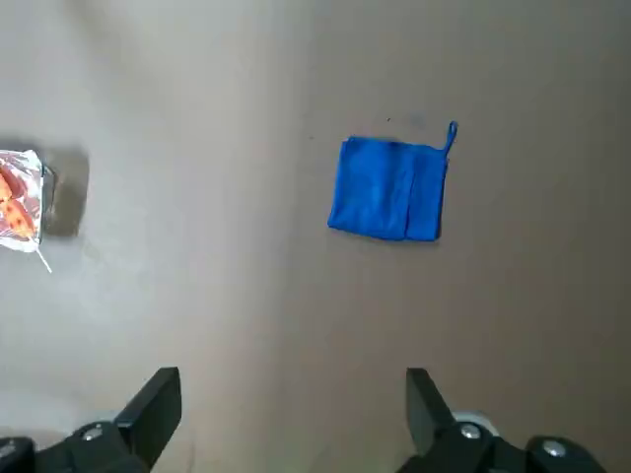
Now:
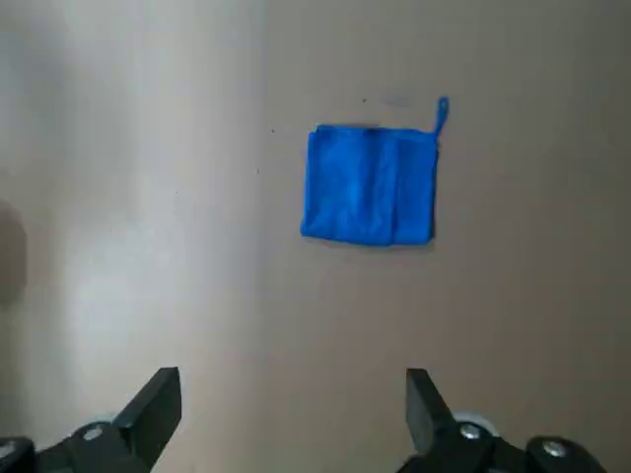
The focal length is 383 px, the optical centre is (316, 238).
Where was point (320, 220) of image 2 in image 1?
[345, 215]
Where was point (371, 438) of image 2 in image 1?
[374, 414]
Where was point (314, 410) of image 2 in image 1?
[325, 385]
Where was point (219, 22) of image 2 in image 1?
[276, 48]
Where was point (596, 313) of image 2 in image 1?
[573, 312]
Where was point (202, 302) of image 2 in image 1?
[236, 280]
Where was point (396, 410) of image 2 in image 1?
[399, 389]
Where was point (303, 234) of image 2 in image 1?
[329, 226]
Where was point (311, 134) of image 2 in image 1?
[343, 143]
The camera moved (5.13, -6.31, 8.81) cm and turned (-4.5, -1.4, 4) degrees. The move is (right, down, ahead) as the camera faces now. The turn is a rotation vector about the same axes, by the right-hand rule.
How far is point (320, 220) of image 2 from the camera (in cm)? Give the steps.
In image 1: (345, 215)
Lens distortion: small
Corrected for the turn = (345, 215) rotated by (4.5, 1.4, -4) degrees = (352, 182)
Parallax in y = 182 - 220 = -38 px
Pixels from centre = 182 - 238 = -56 px
Depth = (focal length * move down - pixels from centre * move ahead) / parallax = (383 * (-6.31) - (-56) * 8.81) / (-38) = (-2416.73 - (-493.36)) / (-38) = -1923.37 / (-38) = 50.6 cm
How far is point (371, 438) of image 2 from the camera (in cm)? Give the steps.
In image 1: (374, 414)
Lens distortion: small
Corrected for the turn = (374, 414) rotated by (4.5, 1.4, -4) degrees = (392, 375)
Parallax in y = 375 - 438 = -63 px
Pixels from centre = 375 - 238 = 137 px
Depth = (focal length * move down - pixels from centre * move ahead) / parallax = (383 * (-6.31) - 137 * 8.81) / (-63) = (-2416.73 - 1206.97) / (-63) = -3623.7 / (-63) = 57.5 cm
